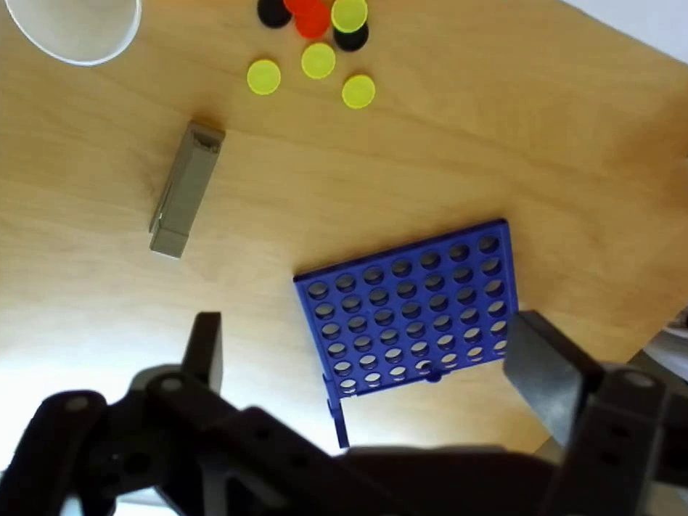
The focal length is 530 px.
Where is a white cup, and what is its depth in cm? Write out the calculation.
Location: (80, 30)
Endpoints: (23, 33), (136, 33)
Size in the image = 136 - 23 = 113 px
Physical size: about 7.5 cm
Depth = focal length * physical size / size in the image = 530 * 7.5 / 113 = 35.2 cm
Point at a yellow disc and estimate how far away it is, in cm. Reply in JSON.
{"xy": [265, 70], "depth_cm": 50.0}
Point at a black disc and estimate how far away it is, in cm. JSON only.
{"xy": [352, 41], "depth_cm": 48.5}
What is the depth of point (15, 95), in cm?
49.7
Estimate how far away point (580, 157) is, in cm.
58.7
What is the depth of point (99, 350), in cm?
70.2
